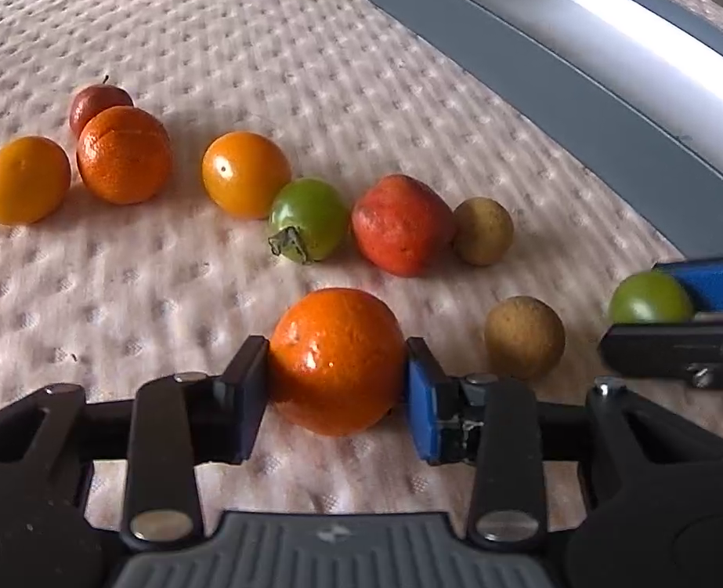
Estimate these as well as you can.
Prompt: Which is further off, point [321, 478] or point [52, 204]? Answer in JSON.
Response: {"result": "point [52, 204]"}

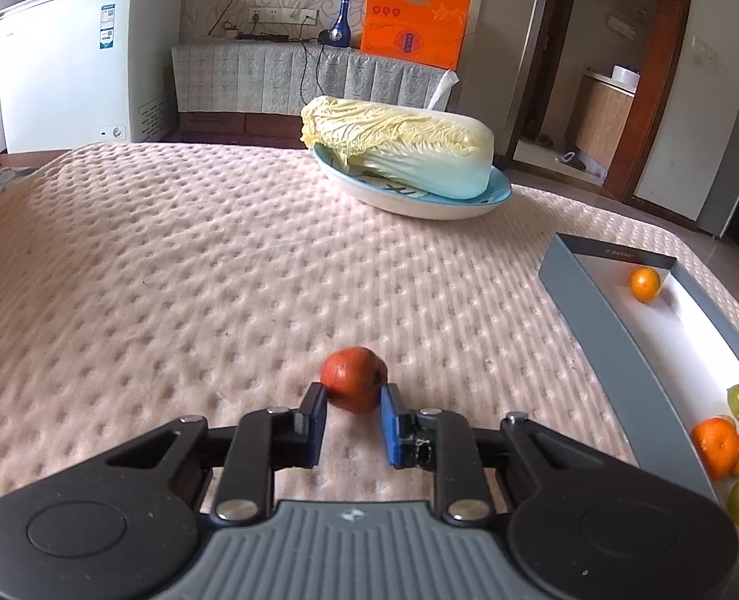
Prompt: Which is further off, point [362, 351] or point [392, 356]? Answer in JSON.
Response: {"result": "point [392, 356]"}

